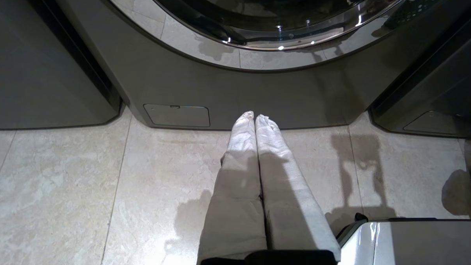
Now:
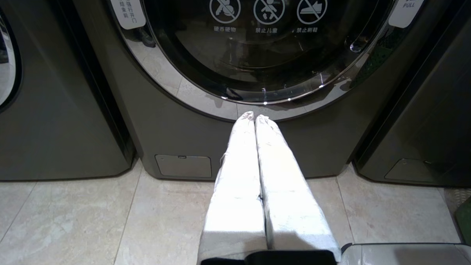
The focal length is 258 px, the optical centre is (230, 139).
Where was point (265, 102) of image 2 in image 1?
[280, 47]
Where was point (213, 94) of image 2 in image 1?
[210, 38]
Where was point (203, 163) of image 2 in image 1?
[199, 113]
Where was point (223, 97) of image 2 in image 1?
[224, 41]
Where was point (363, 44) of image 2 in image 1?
out of view
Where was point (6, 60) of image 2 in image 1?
out of view
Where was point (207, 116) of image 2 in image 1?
[203, 63]
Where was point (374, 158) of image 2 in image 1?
[395, 109]
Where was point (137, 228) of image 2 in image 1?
[132, 181]
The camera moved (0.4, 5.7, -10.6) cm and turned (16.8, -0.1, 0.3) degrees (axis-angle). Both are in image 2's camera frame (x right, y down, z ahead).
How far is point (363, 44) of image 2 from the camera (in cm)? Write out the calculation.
Same point in image 1: out of view, so can't triangulate
Depth: about 48.5 cm
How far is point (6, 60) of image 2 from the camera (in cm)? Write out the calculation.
Same point in image 1: out of view, so can't triangulate
Depth: about 50.0 cm
